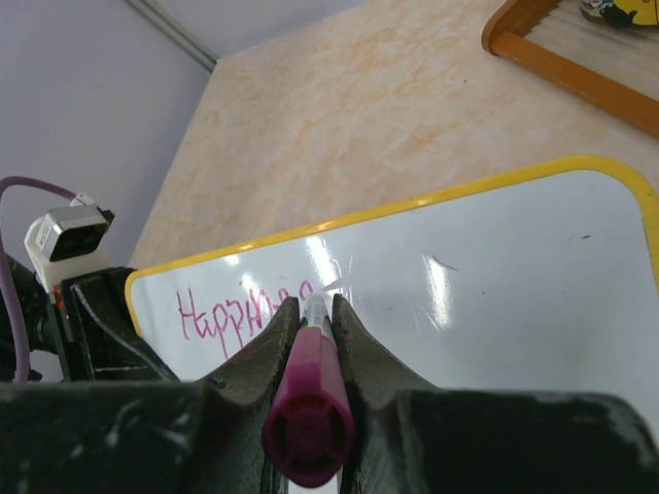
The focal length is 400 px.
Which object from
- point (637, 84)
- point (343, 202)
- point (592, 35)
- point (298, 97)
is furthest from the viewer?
point (298, 97)

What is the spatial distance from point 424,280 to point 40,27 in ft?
2.663

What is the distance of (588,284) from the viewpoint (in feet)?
0.515

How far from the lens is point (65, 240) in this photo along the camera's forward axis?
323mm

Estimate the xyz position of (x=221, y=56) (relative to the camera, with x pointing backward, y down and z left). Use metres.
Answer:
(-0.866, -0.421, 0.233)

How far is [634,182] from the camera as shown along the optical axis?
0.474ft

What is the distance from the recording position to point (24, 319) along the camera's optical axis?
0.357 meters

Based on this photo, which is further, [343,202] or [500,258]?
[343,202]

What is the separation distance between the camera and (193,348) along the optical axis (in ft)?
1.008

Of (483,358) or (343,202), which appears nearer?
(483,358)

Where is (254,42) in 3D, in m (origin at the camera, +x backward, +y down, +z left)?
(-0.784, -0.407, 0.146)

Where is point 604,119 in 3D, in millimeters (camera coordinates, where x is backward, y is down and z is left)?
(-325, -107, -225)

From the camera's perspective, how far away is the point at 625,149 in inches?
12.11

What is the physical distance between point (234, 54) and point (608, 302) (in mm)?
848

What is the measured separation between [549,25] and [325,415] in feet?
1.490

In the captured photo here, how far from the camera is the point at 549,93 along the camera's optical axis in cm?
36.4

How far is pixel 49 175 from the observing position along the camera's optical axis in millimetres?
701

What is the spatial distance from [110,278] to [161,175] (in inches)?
21.87

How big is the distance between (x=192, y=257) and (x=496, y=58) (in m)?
0.362

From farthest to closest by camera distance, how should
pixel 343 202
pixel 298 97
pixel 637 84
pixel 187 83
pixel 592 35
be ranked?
pixel 187 83
pixel 298 97
pixel 343 202
pixel 592 35
pixel 637 84

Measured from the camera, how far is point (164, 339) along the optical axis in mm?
324

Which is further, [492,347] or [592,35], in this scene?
[592,35]

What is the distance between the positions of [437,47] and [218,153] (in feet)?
1.320
